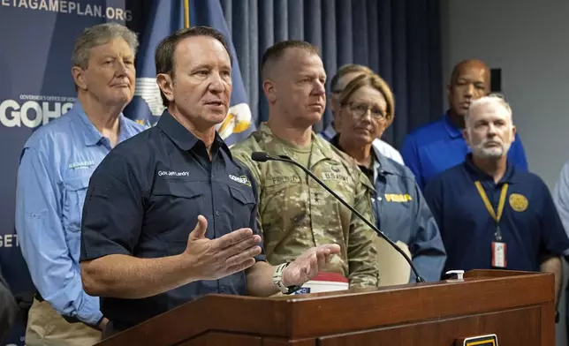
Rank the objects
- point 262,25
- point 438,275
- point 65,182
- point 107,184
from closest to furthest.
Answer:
point 107,184 → point 65,182 → point 438,275 → point 262,25

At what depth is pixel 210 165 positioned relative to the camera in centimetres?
245

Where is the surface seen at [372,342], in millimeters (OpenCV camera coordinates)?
(166, 322, 1676)

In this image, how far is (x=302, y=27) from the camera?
5.09m

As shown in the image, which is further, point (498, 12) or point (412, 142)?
point (498, 12)

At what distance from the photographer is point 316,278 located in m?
3.05

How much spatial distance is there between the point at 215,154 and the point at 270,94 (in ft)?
3.06

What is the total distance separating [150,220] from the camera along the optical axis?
2.28m

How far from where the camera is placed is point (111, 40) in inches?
133

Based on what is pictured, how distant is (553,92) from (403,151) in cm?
149

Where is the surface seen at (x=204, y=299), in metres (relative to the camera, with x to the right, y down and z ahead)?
(-0.15, 0.24, 1.65)

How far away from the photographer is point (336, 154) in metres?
3.39

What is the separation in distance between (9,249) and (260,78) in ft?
6.01

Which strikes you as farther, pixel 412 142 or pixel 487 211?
pixel 412 142

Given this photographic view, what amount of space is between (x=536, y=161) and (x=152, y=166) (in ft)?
13.7

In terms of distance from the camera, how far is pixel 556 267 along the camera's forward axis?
14.0ft

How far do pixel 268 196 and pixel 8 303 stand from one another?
40.8 inches

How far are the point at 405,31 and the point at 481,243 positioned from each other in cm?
213

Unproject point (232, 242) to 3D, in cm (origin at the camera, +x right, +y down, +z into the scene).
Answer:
(-11, 15, 186)

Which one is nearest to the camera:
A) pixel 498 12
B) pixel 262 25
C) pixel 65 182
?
pixel 65 182

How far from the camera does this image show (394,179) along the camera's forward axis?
12.7 feet

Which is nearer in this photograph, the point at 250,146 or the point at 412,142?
the point at 250,146

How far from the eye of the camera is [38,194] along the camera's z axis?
10.3 feet
